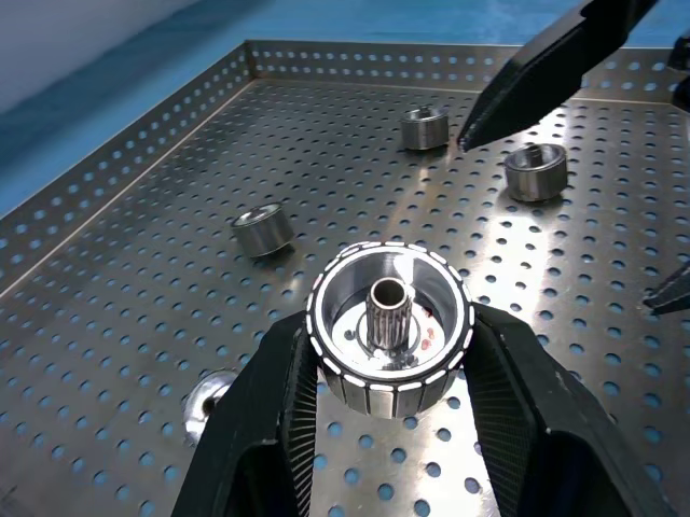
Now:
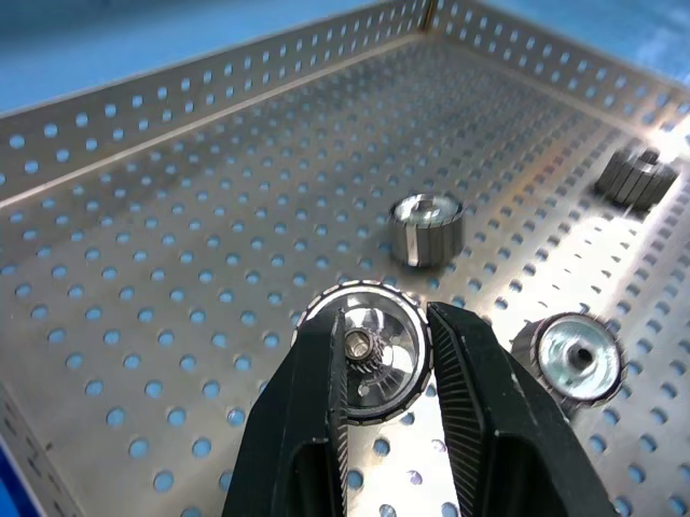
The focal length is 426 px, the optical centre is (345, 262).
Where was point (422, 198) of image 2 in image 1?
[256, 209]
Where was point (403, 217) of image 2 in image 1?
[239, 225]
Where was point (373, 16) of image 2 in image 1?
[200, 86]
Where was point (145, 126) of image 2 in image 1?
[40, 244]
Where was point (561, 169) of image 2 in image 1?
[375, 142]
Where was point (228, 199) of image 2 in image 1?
[115, 272]
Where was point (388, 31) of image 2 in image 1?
[221, 91]
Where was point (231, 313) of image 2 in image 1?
[131, 350]
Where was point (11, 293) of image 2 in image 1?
out of view
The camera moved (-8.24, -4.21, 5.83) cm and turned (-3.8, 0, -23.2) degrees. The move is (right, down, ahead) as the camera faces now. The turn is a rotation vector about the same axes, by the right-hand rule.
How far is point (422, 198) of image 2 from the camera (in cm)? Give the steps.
Match in image 1: (256, 209)
Lens distortion: small
With the camera's turn undone = (256, 209) rotated by (3.8, 0, 23.2) degrees = (289, 149)
Parallax in x = 289 − 422 = -133 px
Pixels from centre = 289 − 345 = -56 px
Depth = (focal length × move right − pixels from centre × move ahead) ÷ parallax = (426 × (-8.24) − (-56) × 5.83) ÷ (-133) = (-3510.24 − (-326.48)) ÷ (-133) = -3183.76 ÷ (-133) = 23.9 cm
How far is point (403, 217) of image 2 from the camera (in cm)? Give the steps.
Match in image 1: (239, 225)
Lens distortion: small
With the camera's turn undone = (239, 225) rotated by (3.8, 0, 23.2) degrees = (267, 158)
Parallax in x = 267 − 403 = -136 px
Pixels from centre = 267 − 345 = -78 px
Depth = (focal length × move right − pixels from centre × move ahead) ÷ parallax = (426 × (-8.24) − (-78) × 5.83) ÷ (-136) = (-3510.24 − (-454.74)) ÷ (-136) = -3055.5 ÷ (-136) = 22.5 cm
